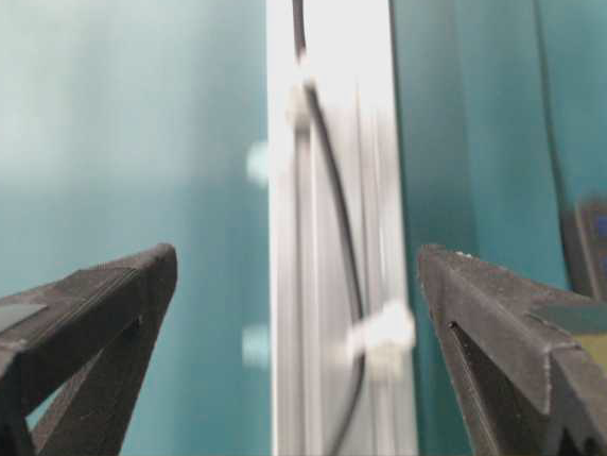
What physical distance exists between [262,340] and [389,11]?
188 millimetres

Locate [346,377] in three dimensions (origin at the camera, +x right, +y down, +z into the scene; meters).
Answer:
(0.019, 0.066, 0.305)

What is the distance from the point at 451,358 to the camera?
136 mm

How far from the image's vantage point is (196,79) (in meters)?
0.356

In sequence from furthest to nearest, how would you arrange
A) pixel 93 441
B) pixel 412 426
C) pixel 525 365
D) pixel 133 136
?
pixel 133 136 → pixel 412 426 → pixel 93 441 → pixel 525 365

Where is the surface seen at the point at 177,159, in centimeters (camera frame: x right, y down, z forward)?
(-6.2, -3.4, 34.2)

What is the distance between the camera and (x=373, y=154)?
333mm

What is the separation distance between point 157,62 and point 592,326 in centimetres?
30.4

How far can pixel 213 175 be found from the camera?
1.117 ft

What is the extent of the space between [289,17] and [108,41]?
94mm

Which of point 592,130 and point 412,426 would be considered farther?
point 592,130

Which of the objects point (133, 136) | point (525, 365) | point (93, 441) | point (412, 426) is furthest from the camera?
point (133, 136)

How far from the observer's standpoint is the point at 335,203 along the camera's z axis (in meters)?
0.323

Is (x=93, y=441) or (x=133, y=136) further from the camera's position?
(x=133, y=136)

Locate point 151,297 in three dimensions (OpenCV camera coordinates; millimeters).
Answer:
(-30, 14, 136)

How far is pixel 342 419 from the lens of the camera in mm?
300

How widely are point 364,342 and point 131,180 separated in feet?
0.451

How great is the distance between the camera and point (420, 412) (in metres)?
0.313

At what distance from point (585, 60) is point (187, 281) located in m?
0.246

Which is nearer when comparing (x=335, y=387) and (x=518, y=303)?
(x=518, y=303)

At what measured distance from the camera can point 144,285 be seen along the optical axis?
5.13 inches

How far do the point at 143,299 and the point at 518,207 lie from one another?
0.260m

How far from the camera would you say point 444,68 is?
1.211 feet
